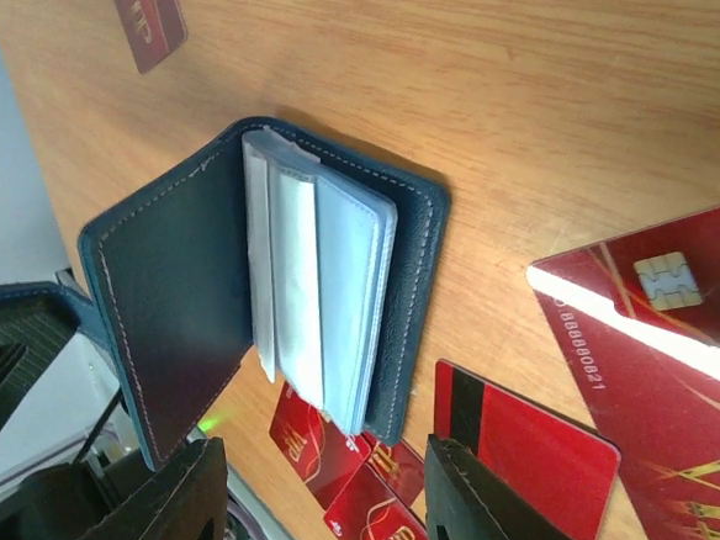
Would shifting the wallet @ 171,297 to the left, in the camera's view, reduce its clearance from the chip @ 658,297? No.
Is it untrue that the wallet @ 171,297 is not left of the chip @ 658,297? Yes.
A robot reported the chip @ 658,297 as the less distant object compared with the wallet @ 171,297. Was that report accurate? Yes.
